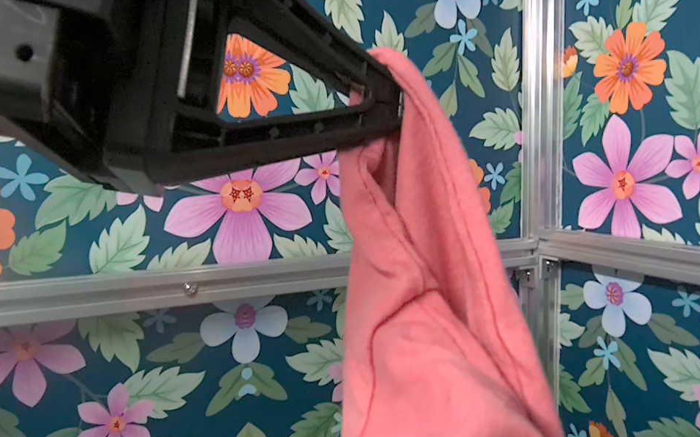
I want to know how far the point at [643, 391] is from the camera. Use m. 0.531 m
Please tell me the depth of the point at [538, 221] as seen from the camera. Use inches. 24.8 in
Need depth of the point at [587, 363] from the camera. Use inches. 23.6 in
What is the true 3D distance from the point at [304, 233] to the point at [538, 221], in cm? 30.5 cm
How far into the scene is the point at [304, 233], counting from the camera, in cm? 53.4 cm
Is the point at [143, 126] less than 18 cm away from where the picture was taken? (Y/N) Y
